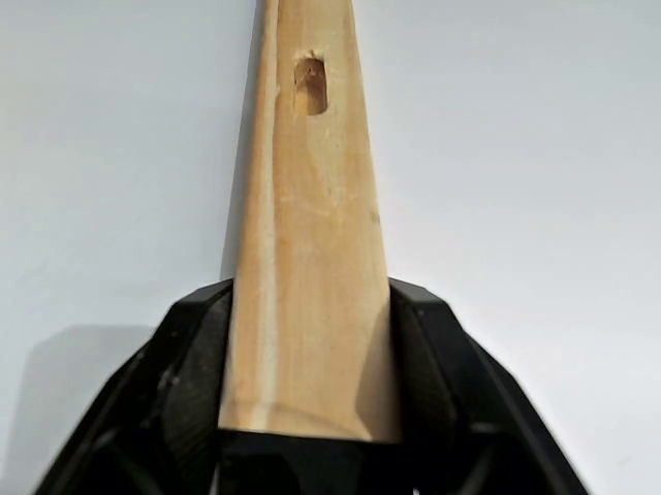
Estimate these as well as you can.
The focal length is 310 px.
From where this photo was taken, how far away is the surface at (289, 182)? 9.7 centimeters.
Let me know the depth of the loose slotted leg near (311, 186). 9.7 centimeters.
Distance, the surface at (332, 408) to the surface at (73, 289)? 9.0 centimeters.
